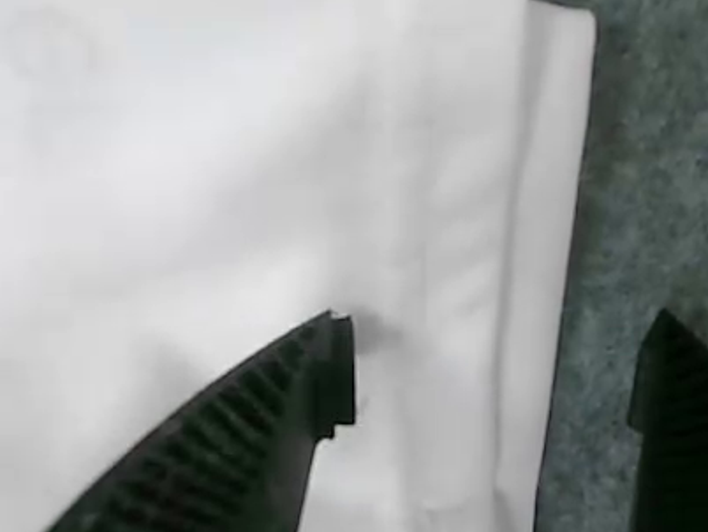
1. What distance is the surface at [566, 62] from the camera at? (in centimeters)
10.7 cm
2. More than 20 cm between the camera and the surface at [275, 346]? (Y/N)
N
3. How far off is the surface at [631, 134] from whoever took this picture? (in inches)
4.4 in
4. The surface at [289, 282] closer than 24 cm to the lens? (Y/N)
Y
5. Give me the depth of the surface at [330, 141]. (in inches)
4.5 in
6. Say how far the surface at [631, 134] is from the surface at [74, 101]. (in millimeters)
81 mm
